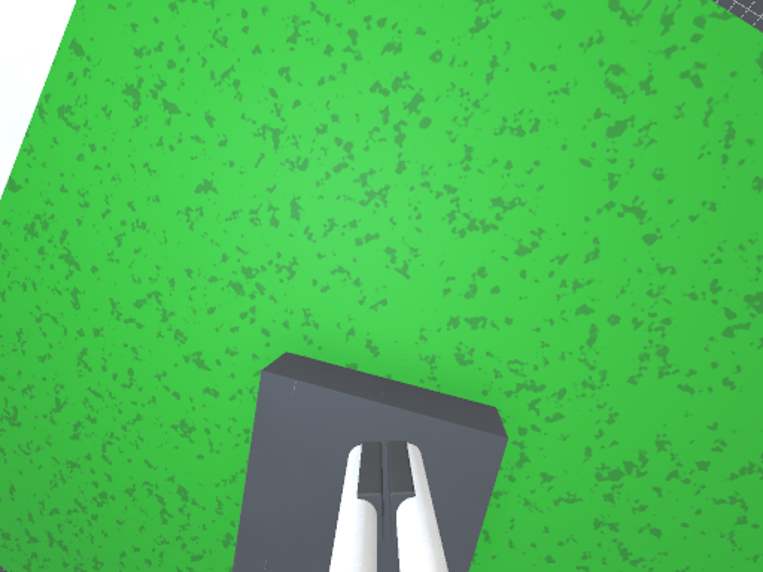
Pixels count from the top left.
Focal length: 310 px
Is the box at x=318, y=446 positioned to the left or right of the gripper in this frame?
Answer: left
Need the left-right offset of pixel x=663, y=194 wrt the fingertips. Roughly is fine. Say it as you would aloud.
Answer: right one hundred eighty-five millimetres
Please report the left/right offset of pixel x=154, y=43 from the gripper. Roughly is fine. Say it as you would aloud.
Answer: left one hundred eighty millimetres
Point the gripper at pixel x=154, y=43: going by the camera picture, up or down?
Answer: up
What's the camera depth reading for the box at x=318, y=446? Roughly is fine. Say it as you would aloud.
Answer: two hundred twenty-five millimetres
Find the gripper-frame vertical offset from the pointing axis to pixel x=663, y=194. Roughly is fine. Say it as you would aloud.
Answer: up one hundred thirty-four millimetres
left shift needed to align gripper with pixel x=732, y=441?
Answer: nope
